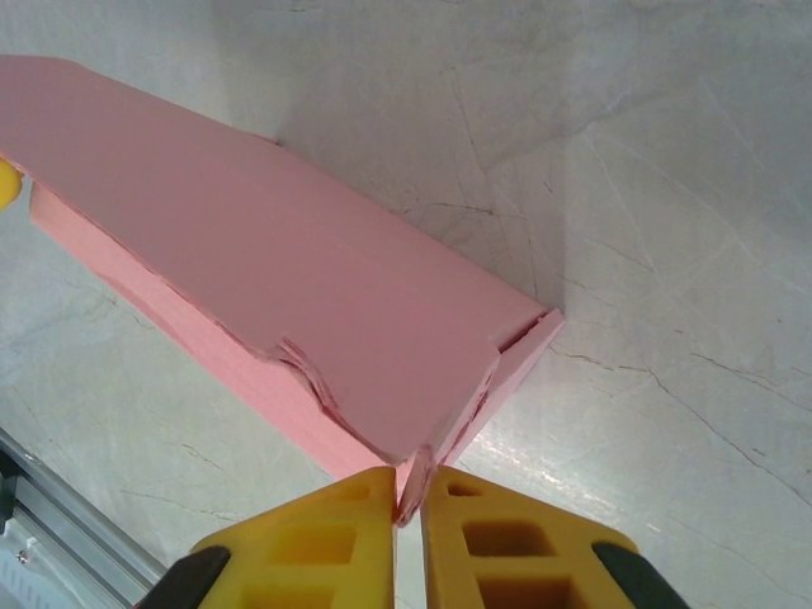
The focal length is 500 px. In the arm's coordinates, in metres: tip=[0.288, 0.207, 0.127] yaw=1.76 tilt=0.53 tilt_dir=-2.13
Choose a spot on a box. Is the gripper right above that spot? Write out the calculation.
Box: at (255, 292)
Going straight down, the gripper lands at: (523, 364)
Gap right in the image: about -0.028 m
Gap up in the image: about 0.038 m
Image right, in the arm's axes = (cos(yaw), sin(yaw)) = (cos(1.76), sin(1.76)) = (-0.188, 0.982)
Image up, in the arm's axes = (-sin(yaw), cos(yaw)) = (-0.982, -0.188)
Move = gap right * image right + gap up * image up = -0.028 * (-0.188, 0.982) + 0.038 * (-0.982, -0.188) = (-0.032, -0.035) m
New position = tip + move = (0.288, 0.207) + (-0.032, -0.035) = (0.256, 0.172) m
Length of the move = sqrt((-0.032)^2 + (-0.035)^2) = 0.047 m
Lined up (within 0.02 m)? 0.047 >= 0.02, so no
